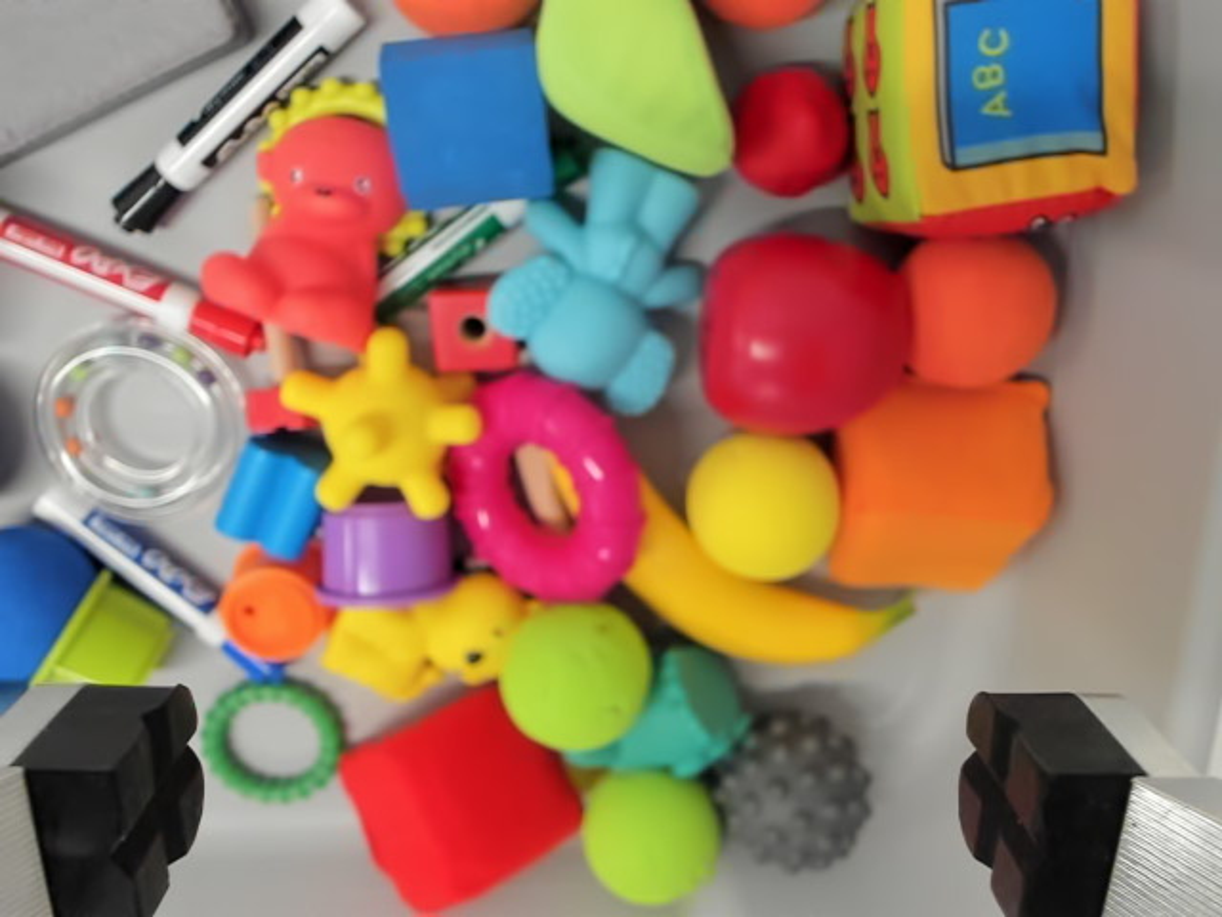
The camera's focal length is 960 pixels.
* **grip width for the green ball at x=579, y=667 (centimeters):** 6.0
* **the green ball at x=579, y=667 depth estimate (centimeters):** 36.8
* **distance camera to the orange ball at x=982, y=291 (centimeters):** 34.9
